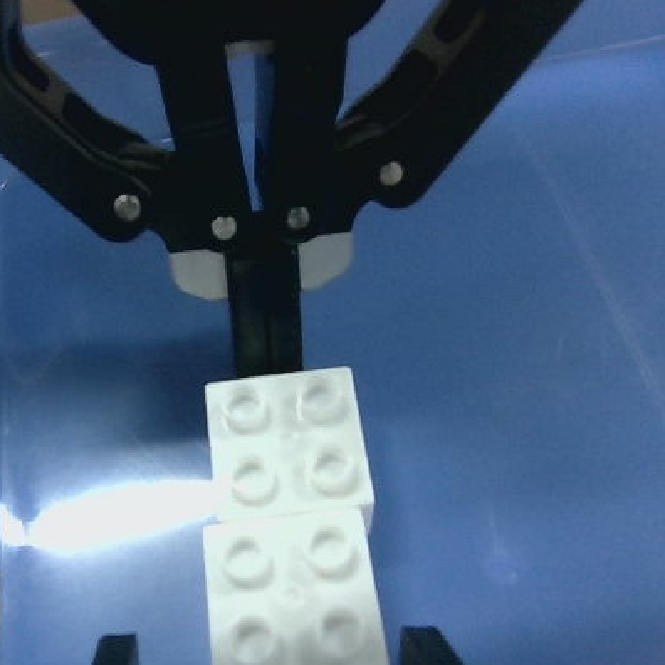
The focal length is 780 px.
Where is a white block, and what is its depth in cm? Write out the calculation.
Location: (298, 635)
Edge pixels: (208, 617), (377, 598)
Apparent size = √((377 − 208)² + (617 − 598)²) = 170 px
Real size ≈ 3.2 cm
Depth = focal length × real size ÷ apparent size = 780 × 3.2 ÷ 170 = 14.7 cm
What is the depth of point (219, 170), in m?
0.144
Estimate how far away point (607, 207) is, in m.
0.202
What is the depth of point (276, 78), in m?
0.131
